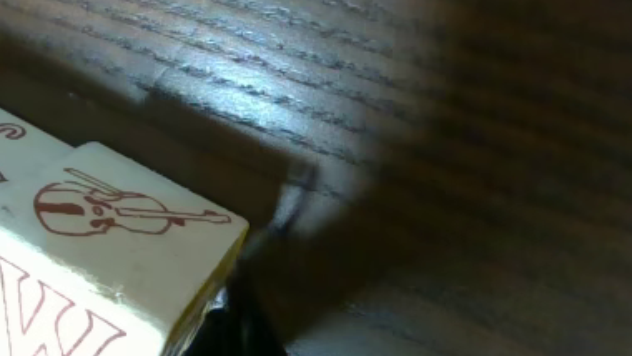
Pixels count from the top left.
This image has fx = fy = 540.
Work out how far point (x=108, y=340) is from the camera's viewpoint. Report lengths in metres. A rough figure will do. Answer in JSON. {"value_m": 0.07}
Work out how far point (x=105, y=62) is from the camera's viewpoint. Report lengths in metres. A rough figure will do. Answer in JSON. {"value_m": 0.08}
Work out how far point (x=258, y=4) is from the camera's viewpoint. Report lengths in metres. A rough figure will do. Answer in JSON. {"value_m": 0.08}
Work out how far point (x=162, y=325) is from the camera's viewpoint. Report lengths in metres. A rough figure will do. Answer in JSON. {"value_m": 0.07}
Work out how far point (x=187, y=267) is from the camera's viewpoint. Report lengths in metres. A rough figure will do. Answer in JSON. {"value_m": 0.07}
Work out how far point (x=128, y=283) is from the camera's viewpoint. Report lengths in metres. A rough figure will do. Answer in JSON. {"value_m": 0.07}
